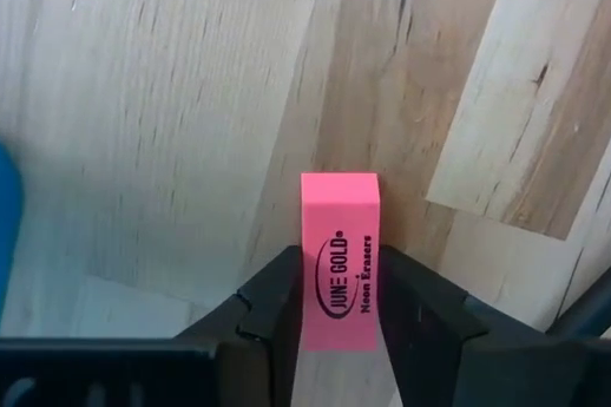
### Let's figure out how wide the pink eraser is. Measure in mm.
19

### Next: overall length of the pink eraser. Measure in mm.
48

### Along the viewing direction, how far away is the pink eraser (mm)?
94

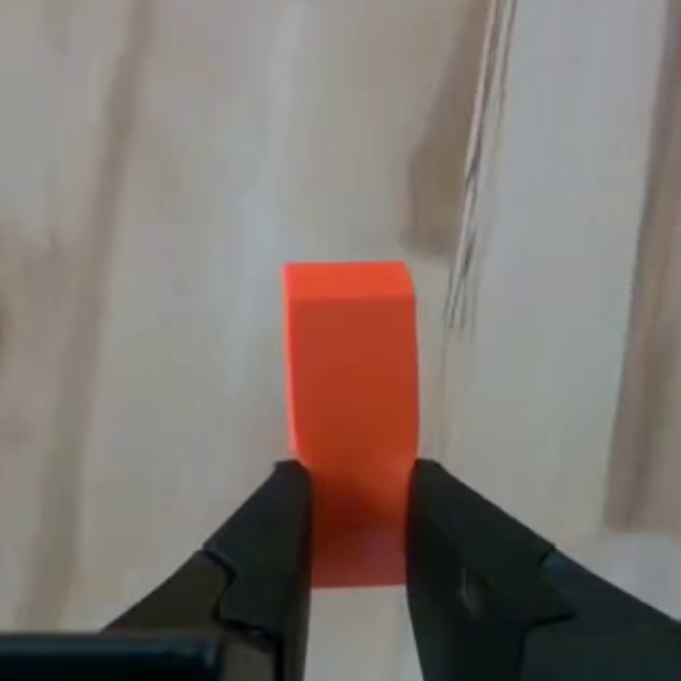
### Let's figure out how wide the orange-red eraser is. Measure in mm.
18

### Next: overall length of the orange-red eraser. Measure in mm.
46

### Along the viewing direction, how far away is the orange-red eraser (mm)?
94

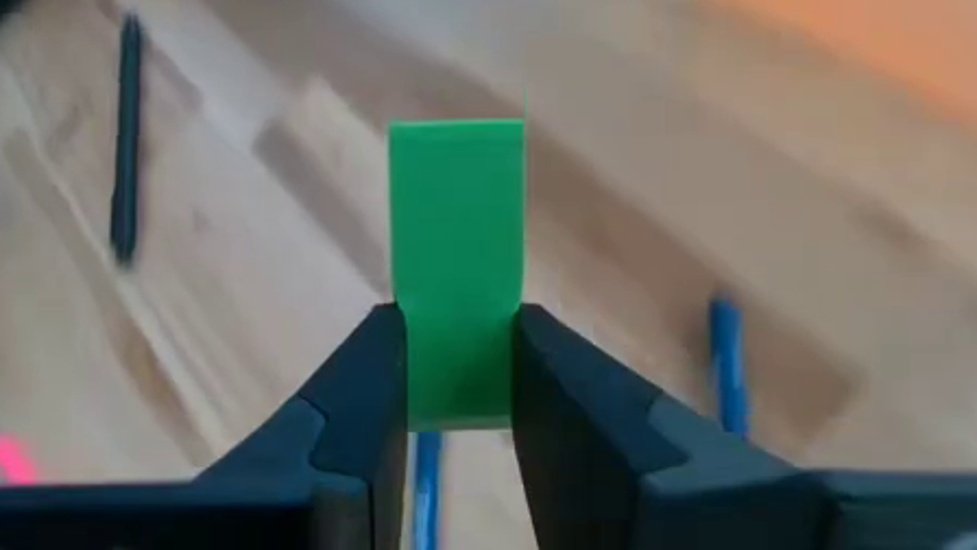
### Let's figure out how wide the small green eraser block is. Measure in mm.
18

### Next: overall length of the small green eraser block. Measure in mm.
43

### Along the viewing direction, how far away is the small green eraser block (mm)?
96

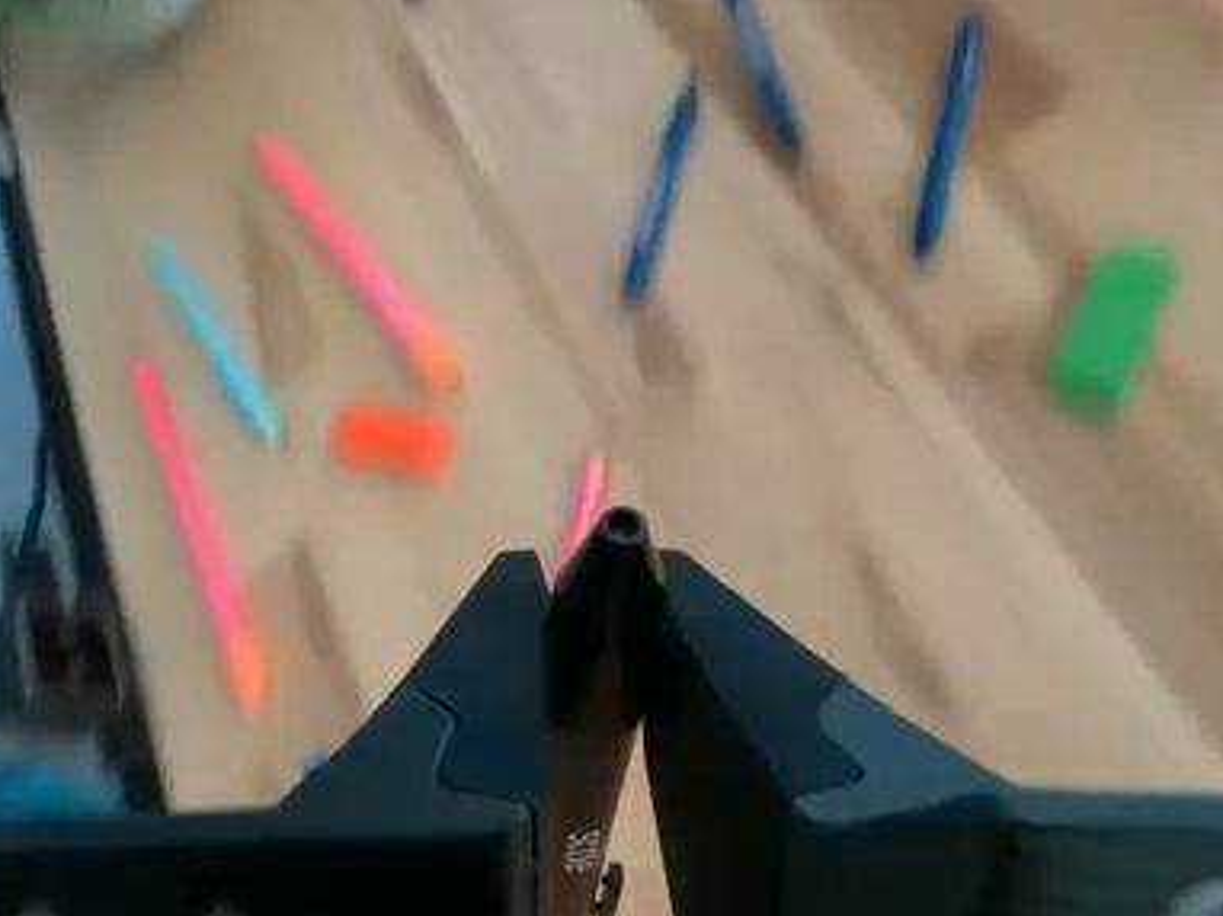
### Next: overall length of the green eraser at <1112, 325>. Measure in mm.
52

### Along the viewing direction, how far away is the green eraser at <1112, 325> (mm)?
293

